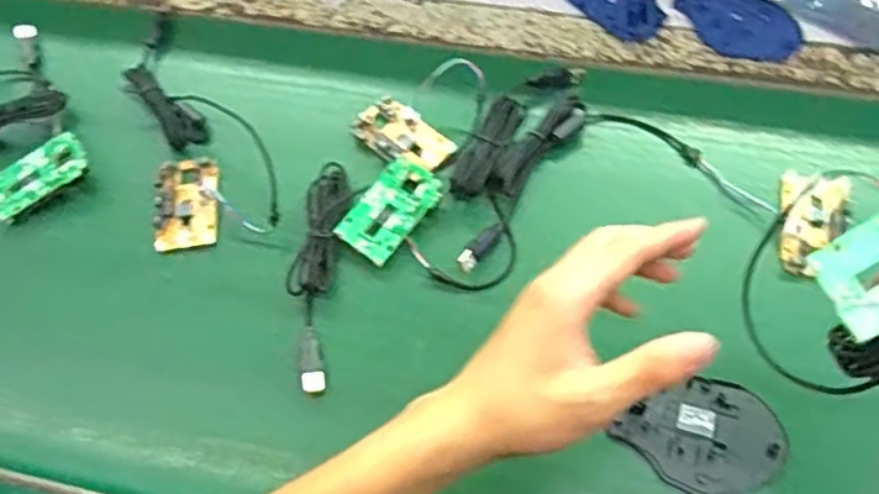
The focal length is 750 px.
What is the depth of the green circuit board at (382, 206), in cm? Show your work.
Edges: (426, 169), (357, 251)
Real span ≈ 7.9 cm
Span in the image = √((426 − 357)² + (251 − 169)²) = 107 px
Distance = focal length × real span / span in the image = 750 × 7.9 / 107 = 55.4 cm
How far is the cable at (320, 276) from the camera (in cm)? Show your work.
Edges: (344, 167), (302, 391)
Real span ≈ 16.2 cm
Span in the image = √((344 − 302)² + (391 − 167)²) = 228 px
Distance = focal length × real span / span in the image = 750 × 16.2 / 228 = 53.3 cm
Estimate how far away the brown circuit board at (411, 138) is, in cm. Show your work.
Edges: (365, 109), (441, 165)
Real span ≈ 7.4 cm
Span in the image = √((441 − 365)² + (165 − 109)²) = 94 px
Distance = focal length × real span / span in the image = 750 × 7.4 / 94 = 59.0 cm
